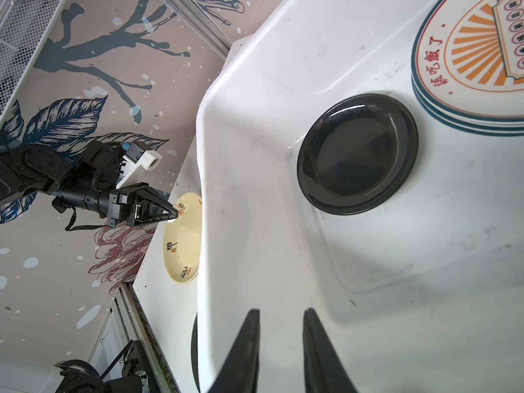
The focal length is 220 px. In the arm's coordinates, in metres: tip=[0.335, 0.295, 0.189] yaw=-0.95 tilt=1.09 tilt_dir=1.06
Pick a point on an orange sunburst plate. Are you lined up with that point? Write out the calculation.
Orange sunburst plate: at (512, 51)
Going straight down, the gripper lands at: (389, 313)
Offset right in the picture ≈ 0.152 m
Offset up in the picture ≈ 0.192 m
Picture right, in the arm's axes = (cos(yaw), sin(yaw)) = (cos(-0.95), sin(-0.95)) = (0.582, -0.813)
Picture up, in the arm's axes = (-sin(yaw), cos(yaw)) = (0.813, 0.582)
Move = offset right · picture right + offset up · picture up = 0.152 · (0.582, -0.813) + 0.192 · (0.813, 0.582) = (0.245, -0.012) m
New position = tip + move = (0.335, 0.295) + (0.245, -0.012) = (0.580, 0.283) m
Length of the move = √(0.245² + (-0.012)²) = 0.245 m
Lined up (within 0.02 m)? 0.245 ≥ 0.02, so no
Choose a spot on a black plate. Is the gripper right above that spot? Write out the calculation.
Black plate: at (356, 153)
Going straight down, the gripper lands at: (389, 313)
Offset right in the picture ≈ 0.002 m
Offset up in the picture ≈ 0.166 m
Picture right, in the arm's axes = (cos(yaw), sin(yaw)) = (cos(-0.95), sin(-0.95)) = (0.582, -0.813)
Picture up, in the arm's axes = (-sin(yaw), cos(yaw)) = (0.813, 0.582)
Move = offset right · picture right + offset up · picture up = 0.002 · (0.582, -0.813) + 0.166 · (0.813, 0.582) = (0.136, 0.095) m
New position = tip + move = (0.335, 0.295) + (0.136, 0.095) = (0.471, 0.390) m
Length of the move = √(0.136² + 0.095²) = 0.166 m
Lined up (within 0.02 m)? 0.166 ≥ 0.02, so no
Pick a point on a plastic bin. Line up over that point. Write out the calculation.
Plastic bin: at (257, 169)
Going straight down, the gripper lands at: (389, 313)
Offset right in the picture ≈ -0.118 m
Offset up in the picture ≈ 0.167 m
Picture right, in the arm's axes = (cos(yaw), sin(yaw)) = (cos(-0.95), sin(-0.95)) = (0.582, -0.813)
Picture up, in the arm's axes = (-sin(yaw), cos(yaw)) = (0.813, 0.582)
Move = offset right · picture right + offset up · picture up = -0.118 · (0.582, -0.813) + 0.167 · (0.813, 0.582) = (0.067, 0.193) m
New position = tip + move = (0.335, 0.295) + (0.067, 0.193) = (0.402, 0.488) m
Length of the move = √(0.067² + 0.193²) = 0.204 m
Lined up before the move (within 0.02 m)? 0.204 ≥ 0.02, so no
